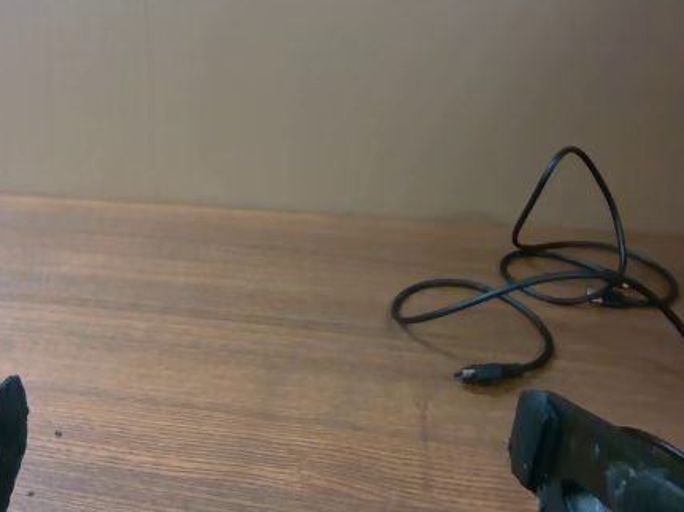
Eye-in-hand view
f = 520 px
Operator: Lateral offset, tool tip to the plug at pixel <481, 374>? Measure in cm.
Robot: Right: 14.5 cm
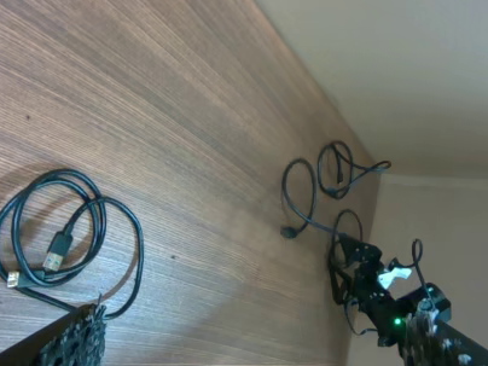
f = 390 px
Operator: Lateral offset, tool tip to the plug at pixel <63, 238>? Measure in cm.
Robot: Left: 16.9 cm
